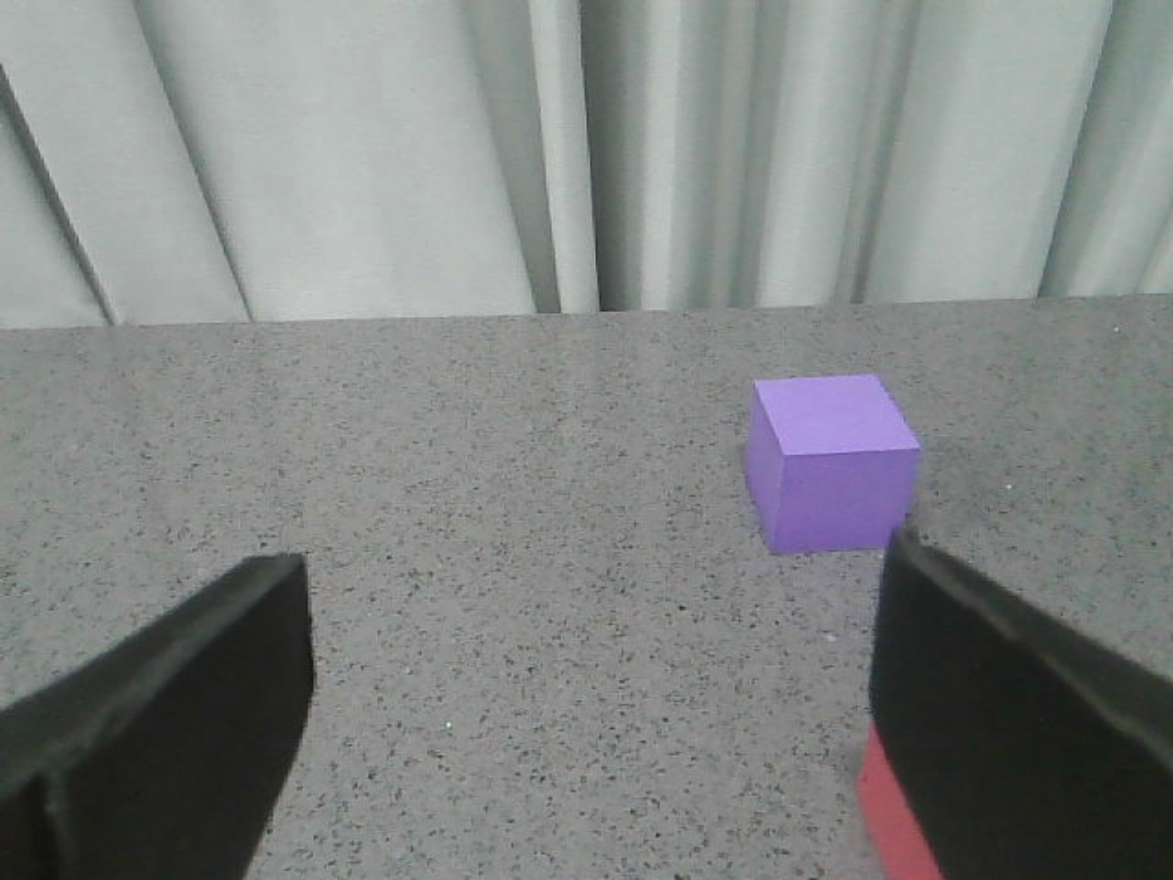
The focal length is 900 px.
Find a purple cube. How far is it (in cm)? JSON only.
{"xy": [833, 450], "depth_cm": 39.2}
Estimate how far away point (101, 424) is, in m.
0.527
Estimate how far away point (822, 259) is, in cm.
61.6
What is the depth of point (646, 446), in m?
0.496
